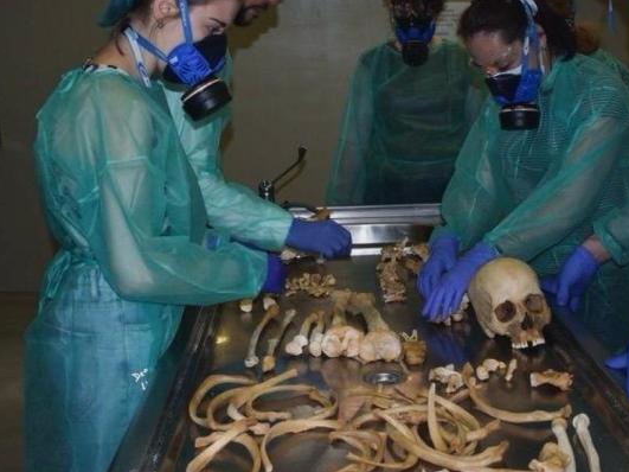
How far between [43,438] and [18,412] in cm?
254

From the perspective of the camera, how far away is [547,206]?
2698 mm

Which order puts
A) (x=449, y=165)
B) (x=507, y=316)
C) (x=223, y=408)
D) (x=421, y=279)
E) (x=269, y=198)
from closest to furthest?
1. (x=223, y=408)
2. (x=507, y=316)
3. (x=421, y=279)
4. (x=269, y=198)
5. (x=449, y=165)

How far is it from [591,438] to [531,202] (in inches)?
42.6

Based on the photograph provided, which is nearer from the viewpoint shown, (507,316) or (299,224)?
(507,316)

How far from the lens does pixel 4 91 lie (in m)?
6.28

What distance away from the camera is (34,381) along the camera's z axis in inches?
94.7

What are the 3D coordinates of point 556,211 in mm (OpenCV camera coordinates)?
(643, -65, 2702)

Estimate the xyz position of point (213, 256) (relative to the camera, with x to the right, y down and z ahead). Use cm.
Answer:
(-23, 5, 226)

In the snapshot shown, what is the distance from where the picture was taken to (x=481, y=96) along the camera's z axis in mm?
4679

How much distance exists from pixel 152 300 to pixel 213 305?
37 centimetres

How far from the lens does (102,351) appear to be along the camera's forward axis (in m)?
2.31

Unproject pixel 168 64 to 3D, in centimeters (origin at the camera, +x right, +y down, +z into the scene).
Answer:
(-33, -39, 228)

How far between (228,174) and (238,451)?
476 centimetres

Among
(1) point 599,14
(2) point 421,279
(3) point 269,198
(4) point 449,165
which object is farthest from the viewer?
(1) point 599,14

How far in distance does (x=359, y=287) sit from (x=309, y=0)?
3.72m

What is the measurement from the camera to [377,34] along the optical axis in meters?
6.25

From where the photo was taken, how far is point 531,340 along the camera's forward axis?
226 cm

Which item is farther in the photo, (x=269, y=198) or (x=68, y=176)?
(x=269, y=198)

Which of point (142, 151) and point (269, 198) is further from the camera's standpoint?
point (269, 198)

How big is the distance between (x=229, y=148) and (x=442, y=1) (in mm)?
2250

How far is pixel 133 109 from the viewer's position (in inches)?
83.3

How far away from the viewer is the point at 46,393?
7.79 ft
